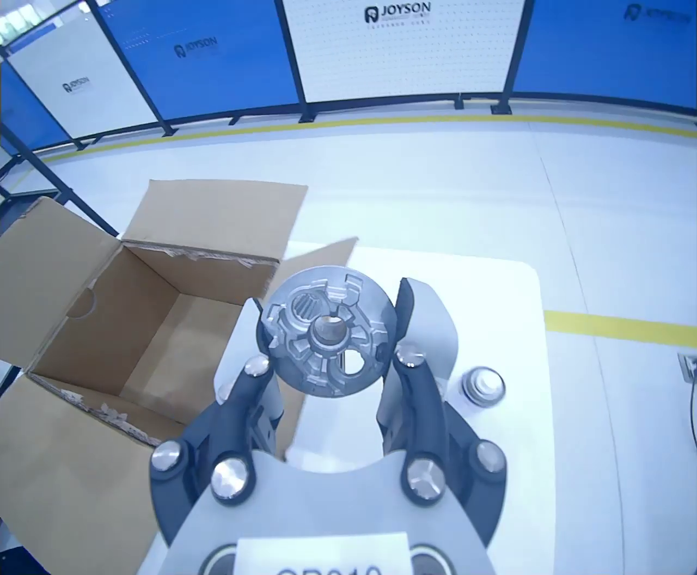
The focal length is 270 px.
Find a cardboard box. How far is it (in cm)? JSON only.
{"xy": [117, 332], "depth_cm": 43.0}
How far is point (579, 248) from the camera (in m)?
1.123
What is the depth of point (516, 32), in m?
1.480
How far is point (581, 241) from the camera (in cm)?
113.9
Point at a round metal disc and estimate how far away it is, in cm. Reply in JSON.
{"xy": [328, 310], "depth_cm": 10.5}
